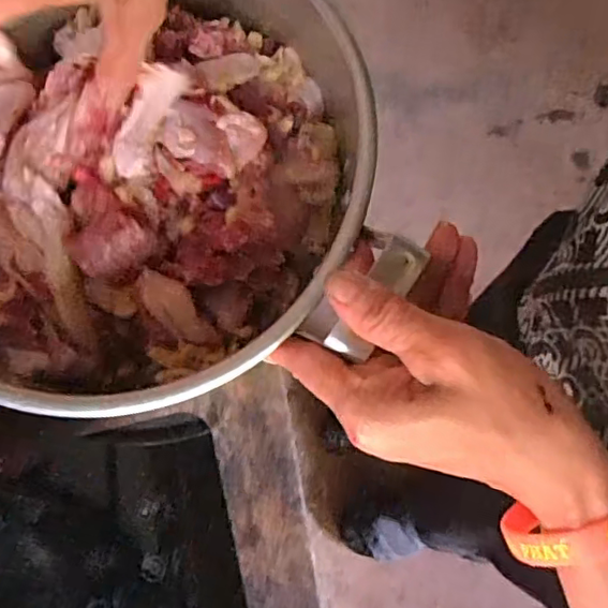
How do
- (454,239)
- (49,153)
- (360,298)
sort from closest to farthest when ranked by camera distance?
(360,298) < (454,239) < (49,153)

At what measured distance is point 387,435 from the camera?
0.252 metres

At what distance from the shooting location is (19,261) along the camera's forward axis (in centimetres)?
34.6

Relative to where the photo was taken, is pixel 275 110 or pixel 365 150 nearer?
pixel 365 150

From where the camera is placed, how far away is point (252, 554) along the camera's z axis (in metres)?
0.381

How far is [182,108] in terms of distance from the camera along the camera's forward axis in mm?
346

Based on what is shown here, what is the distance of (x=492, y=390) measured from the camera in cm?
24.0

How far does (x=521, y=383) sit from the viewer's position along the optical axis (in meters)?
0.243

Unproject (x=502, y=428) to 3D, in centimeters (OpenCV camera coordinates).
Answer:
(7.1, 4.4, 24.0)

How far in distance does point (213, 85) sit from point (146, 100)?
4.5cm

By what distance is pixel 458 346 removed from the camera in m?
0.245

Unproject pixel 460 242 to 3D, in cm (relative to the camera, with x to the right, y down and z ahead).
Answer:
(7.1, -2.9, 29.9)

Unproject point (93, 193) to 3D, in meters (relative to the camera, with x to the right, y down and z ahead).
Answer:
(-0.120, -0.063, 0.349)

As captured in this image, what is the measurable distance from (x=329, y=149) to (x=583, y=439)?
0.702 feet

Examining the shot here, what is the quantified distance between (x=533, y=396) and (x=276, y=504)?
201 millimetres

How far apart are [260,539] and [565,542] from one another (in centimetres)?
19.0

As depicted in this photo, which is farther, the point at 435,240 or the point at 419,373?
the point at 435,240

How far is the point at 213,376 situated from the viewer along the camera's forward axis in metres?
0.291

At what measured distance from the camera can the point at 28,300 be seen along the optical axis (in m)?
0.345

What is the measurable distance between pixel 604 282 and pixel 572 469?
0.073 meters

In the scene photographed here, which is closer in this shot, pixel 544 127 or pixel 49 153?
pixel 49 153

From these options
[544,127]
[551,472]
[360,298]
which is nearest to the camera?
[551,472]

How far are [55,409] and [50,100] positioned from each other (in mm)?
190
